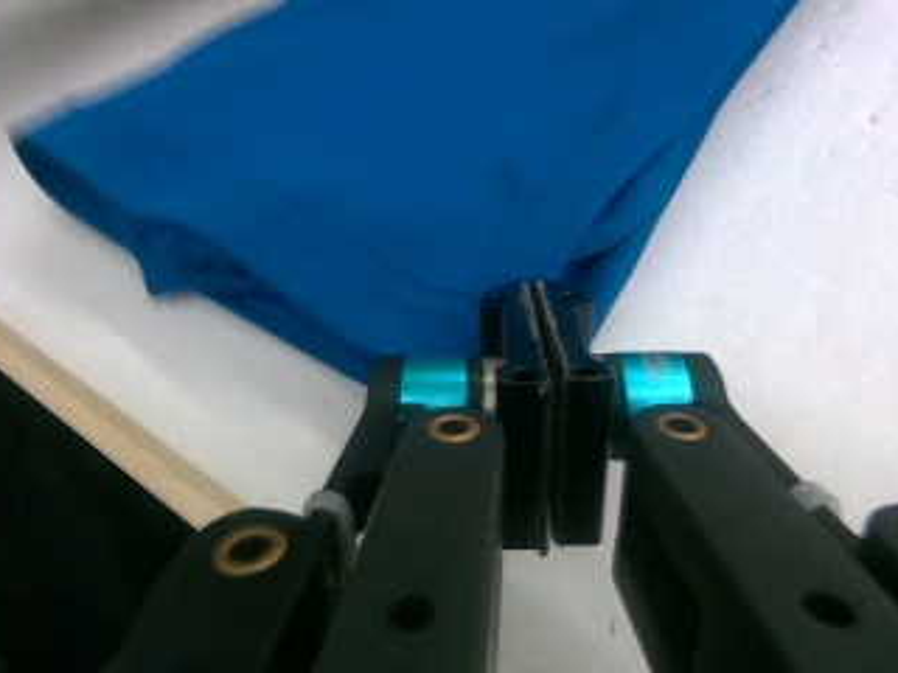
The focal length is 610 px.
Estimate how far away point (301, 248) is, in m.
0.161
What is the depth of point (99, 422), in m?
0.149
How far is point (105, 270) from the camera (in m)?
0.174
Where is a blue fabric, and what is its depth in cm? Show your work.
Location: (388, 155)
Edges: (46, 189), (672, 189)
Size in pixels = 672 - 46 = 626 px
Real size ≈ 18.0 cm
Distance from the camera = focal length × real size / size in pixels = 610 × 18.0 / 626 = 17.5 cm
